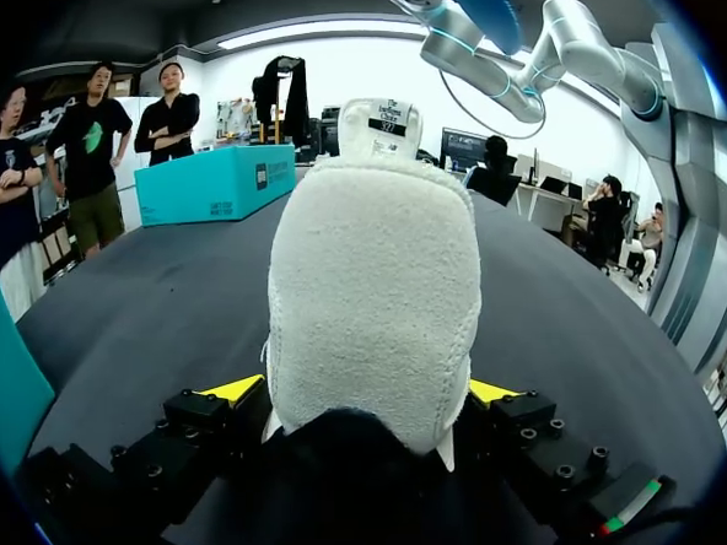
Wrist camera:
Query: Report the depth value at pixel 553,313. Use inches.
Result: 8.2 in
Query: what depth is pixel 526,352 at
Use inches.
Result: 6.4 in
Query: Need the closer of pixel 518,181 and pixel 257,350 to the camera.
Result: pixel 257,350
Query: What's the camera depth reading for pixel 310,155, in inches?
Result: 97.3 in
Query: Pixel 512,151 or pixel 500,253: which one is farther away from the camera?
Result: pixel 512,151
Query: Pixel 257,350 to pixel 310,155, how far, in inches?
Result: 105.7 in
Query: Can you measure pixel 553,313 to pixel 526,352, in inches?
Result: 3.3 in
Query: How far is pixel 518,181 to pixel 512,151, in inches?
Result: 55.5 in
